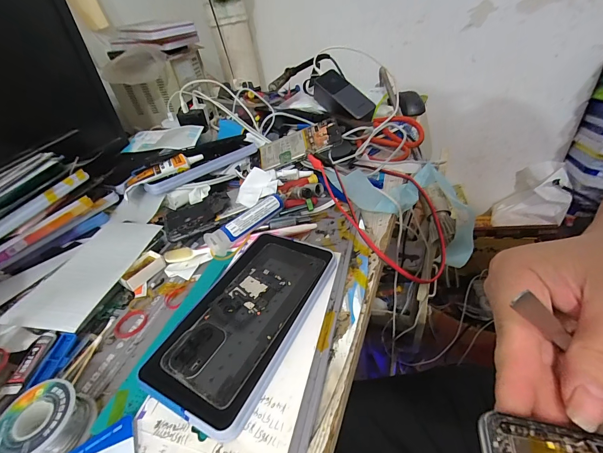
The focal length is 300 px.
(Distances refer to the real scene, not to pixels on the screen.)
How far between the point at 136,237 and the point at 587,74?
42.34 inches

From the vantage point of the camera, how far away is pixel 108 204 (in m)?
0.441

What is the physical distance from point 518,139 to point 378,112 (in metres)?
0.553

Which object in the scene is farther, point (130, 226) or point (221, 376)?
point (130, 226)

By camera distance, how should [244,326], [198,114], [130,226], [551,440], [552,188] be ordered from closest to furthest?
1. [551,440]
2. [244,326]
3. [130,226]
4. [198,114]
5. [552,188]

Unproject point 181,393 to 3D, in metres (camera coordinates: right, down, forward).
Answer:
(-0.090, 0.125, 0.222)

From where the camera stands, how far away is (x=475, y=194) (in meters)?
1.013

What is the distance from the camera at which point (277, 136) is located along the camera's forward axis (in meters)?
0.610

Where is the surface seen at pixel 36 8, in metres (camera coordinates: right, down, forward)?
(-0.361, -0.297, 0.405)

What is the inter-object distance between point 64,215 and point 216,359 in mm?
305

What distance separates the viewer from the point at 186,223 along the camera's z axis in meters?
0.391

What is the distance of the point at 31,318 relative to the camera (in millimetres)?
280

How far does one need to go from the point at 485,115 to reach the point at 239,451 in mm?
987

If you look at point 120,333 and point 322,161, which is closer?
point 120,333

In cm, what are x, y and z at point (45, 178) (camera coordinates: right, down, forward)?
(-33.5, -6.3, 38.9)

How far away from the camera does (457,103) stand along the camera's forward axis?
0.852 meters

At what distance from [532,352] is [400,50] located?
97.1cm

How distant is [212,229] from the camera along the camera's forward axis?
1.264 feet

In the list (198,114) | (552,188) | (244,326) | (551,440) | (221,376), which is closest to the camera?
(551,440)

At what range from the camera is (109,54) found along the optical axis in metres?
0.668

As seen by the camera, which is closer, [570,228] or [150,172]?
[150,172]

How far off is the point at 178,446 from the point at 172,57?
686mm

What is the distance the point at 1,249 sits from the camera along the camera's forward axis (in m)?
0.328
